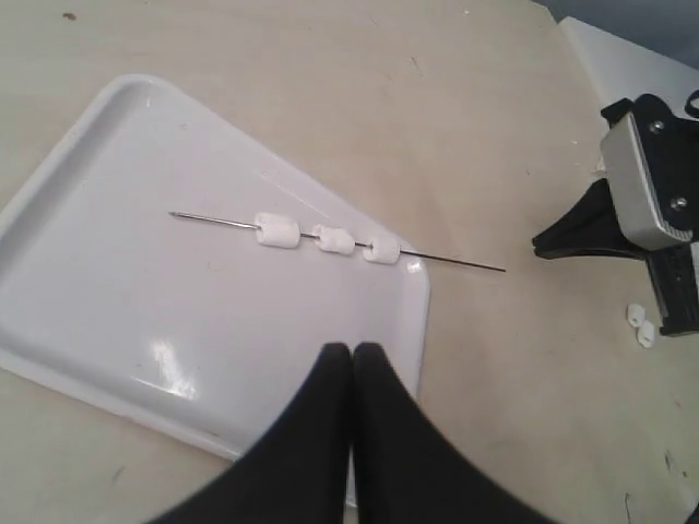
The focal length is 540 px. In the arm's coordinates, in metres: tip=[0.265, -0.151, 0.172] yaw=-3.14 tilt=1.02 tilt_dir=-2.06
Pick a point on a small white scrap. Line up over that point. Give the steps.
Small white scrap: pixel (333, 239)
Going straight down, the gripper lands at: (101, 455)
Error right in the image ≈ 0.122 m
Error up in the image ≈ 0.149 m
Image right, in the arm's axes = (cos(yaw), sin(yaw)) = (cos(-3.14), sin(-3.14)) = (-1.000, -0.002)
Image up, in the arm's axes = (-sin(yaw), cos(yaw)) = (0.002, -1.000)
Move = error right × image right + error up × image up = 0.122 × (-1.000, -0.002) + 0.149 × (0.002, -1.000) = (-0.122, -0.149) m
Goal = tip + move = (0.265, -0.151) + (-0.122, -0.149) = (0.143, -0.300) m
Length of the move = √((-0.122)² + (-0.149)²) = 0.193 m
Lined up already (within 0.02 m)? 0.193 ≥ 0.02, so no
